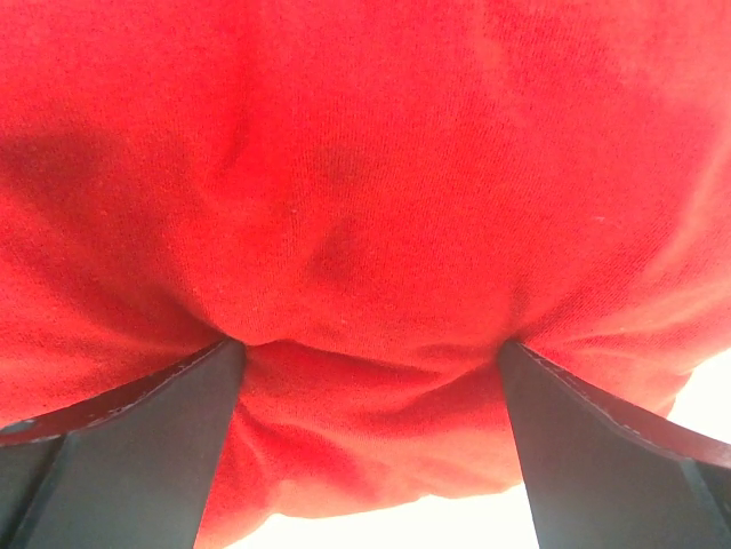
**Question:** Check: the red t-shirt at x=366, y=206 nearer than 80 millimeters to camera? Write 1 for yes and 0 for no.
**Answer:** 0

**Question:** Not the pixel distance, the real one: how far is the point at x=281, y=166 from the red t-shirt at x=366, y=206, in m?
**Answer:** 0.022 meters.

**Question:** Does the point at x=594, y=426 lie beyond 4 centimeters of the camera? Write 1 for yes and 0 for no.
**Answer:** 1

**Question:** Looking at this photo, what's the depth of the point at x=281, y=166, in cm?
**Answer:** 10.1 centimeters.

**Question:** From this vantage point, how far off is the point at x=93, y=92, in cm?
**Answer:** 9.0 centimeters.

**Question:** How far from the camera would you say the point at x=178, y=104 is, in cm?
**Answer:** 9.3 centimeters.

